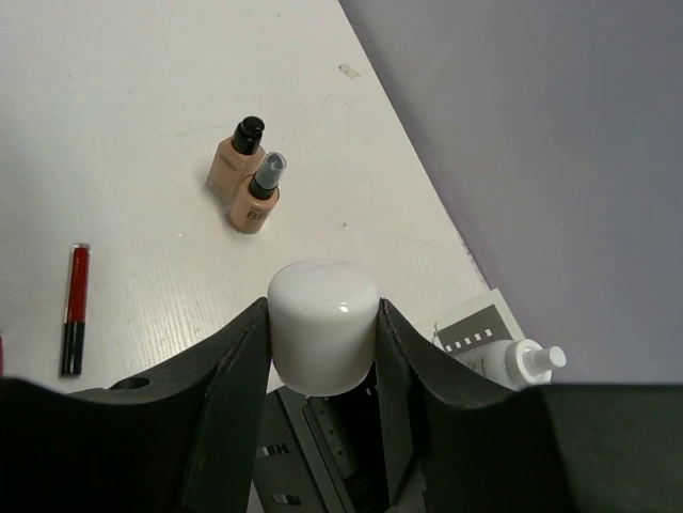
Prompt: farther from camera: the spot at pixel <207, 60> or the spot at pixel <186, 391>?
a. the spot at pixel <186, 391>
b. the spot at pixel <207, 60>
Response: b. the spot at pixel <207, 60>

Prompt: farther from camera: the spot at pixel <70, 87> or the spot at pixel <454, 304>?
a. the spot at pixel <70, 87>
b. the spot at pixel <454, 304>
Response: b. the spot at pixel <454, 304>

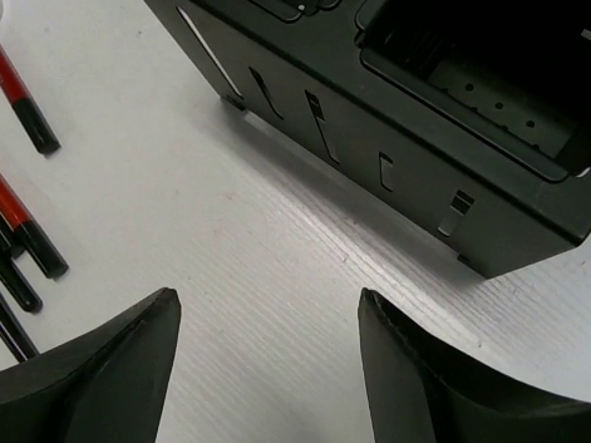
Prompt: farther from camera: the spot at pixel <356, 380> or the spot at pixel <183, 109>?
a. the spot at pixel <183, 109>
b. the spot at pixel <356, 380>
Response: a. the spot at pixel <183, 109>

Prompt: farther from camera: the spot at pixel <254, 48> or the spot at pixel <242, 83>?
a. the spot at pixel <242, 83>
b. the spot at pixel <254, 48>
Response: a. the spot at pixel <242, 83>

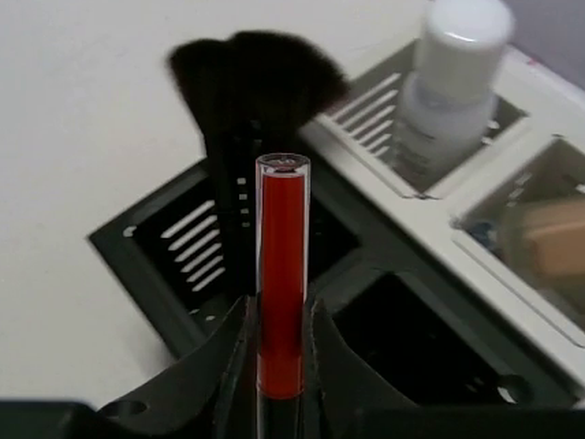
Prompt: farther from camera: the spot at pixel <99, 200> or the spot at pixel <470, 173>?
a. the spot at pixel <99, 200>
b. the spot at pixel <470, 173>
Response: a. the spot at pixel <99, 200>

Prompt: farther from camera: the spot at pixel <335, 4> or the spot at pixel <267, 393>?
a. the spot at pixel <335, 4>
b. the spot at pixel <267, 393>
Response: a. the spot at pixel <335, 4>

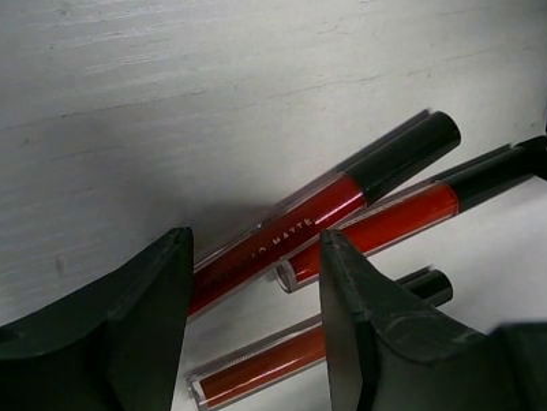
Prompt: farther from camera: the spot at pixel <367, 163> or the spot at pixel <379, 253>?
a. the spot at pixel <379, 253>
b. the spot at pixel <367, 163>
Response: a. the spot at pixel <379, 253>

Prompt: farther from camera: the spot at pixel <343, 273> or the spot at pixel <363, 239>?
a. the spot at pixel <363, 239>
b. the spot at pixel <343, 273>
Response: a. the spot at pixel <363, 239>

